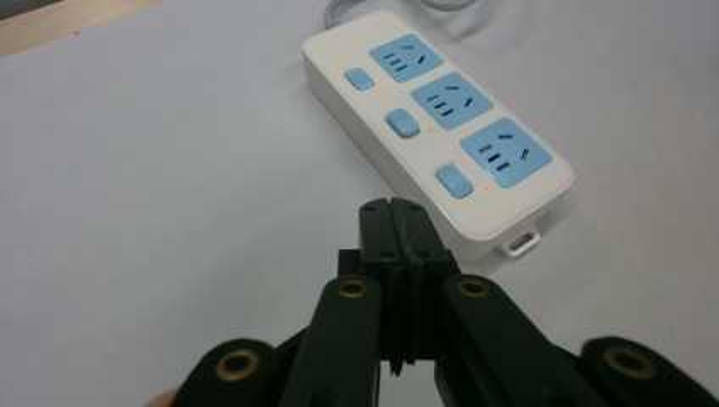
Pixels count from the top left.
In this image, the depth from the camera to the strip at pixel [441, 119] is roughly 0.194 metres.
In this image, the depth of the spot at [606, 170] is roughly 0.213 metres.
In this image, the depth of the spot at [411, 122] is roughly 0.190 metres.
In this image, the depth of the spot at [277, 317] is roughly 0.169 metres.
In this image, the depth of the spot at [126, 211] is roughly 0.199 metres.
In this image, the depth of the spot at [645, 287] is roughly 0.177 metres.
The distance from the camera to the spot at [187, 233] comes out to 0.192 metres.
